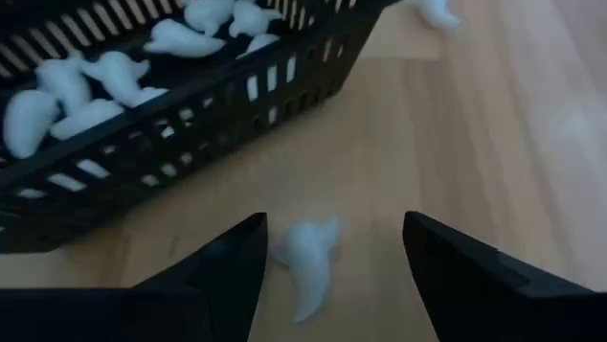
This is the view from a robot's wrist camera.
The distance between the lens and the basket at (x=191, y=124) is 3.9 in.
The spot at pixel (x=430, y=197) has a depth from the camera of 5.0 in.
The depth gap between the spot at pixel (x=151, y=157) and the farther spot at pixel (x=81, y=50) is 1.7 in.
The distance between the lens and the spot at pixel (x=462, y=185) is 5.1 in.
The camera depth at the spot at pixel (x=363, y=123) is 5.6 in.
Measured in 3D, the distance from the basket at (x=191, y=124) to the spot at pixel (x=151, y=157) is 0.7 in.
